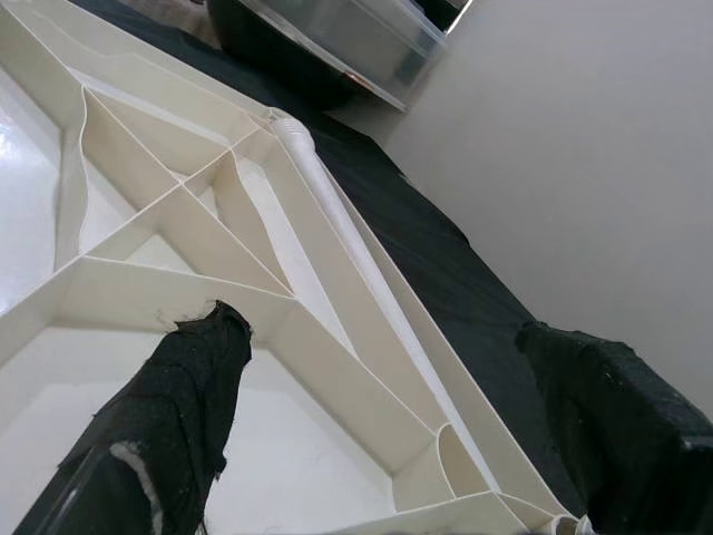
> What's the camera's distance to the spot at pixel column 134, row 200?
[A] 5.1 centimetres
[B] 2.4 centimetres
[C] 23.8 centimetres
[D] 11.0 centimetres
[C]
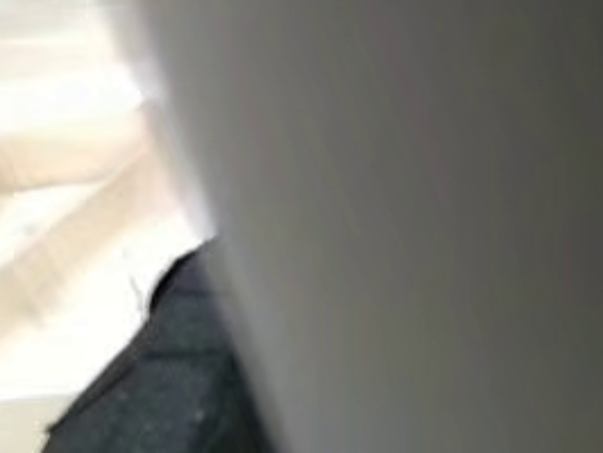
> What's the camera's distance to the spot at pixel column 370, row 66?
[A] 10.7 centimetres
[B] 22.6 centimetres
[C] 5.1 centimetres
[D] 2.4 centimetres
[C]
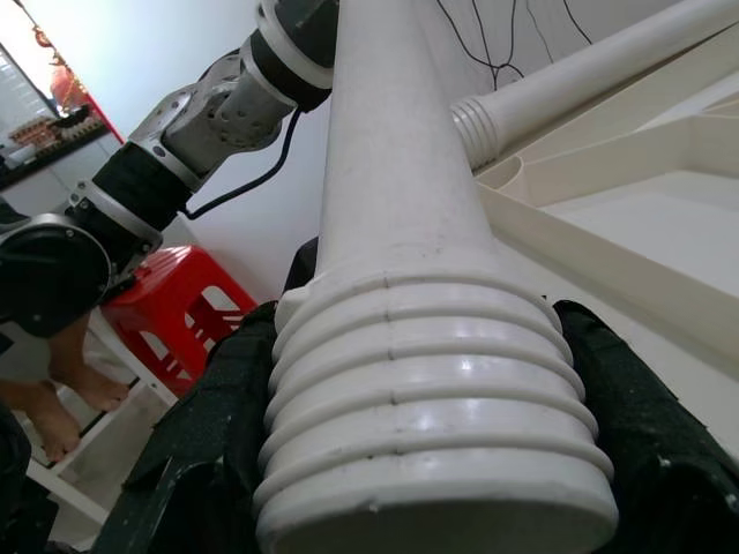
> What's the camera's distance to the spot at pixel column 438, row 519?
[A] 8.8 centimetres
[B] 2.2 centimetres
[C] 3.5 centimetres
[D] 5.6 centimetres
[D]
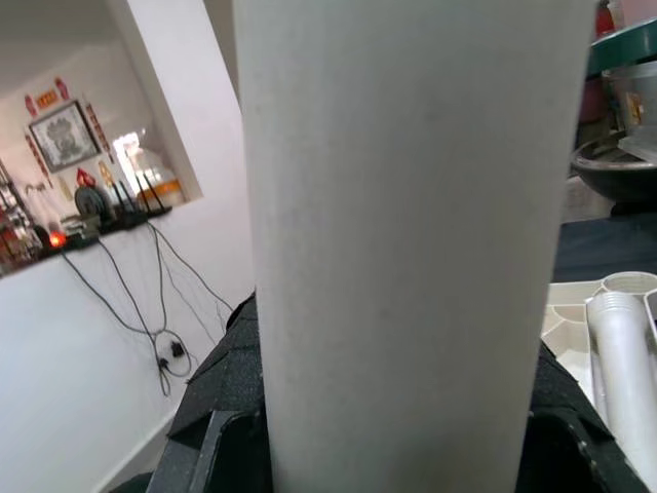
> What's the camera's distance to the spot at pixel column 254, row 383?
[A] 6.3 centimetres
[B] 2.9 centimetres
[A]
